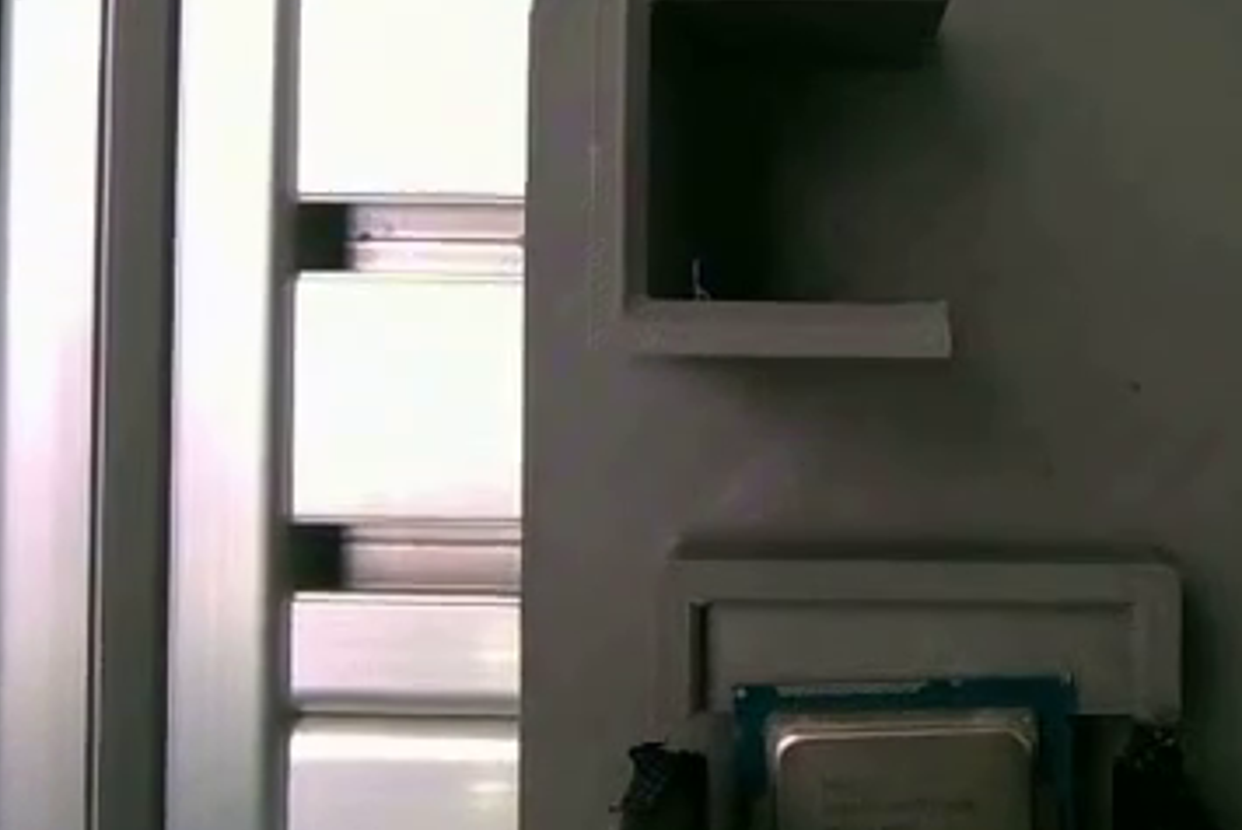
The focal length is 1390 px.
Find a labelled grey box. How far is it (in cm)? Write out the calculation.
Position in the image: (743, 621)
Edges: (662, 637), (1180, 637)
Span in pixels = 1180 - 662 = 518 px
Physical span: about 5.8 cm
Distance from the camera = focal length * physical span / span in pixels = 1390 * 5.8 / 518 = 15.6 cm
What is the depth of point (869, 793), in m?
0.148
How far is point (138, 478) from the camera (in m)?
0.174
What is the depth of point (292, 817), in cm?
17.3
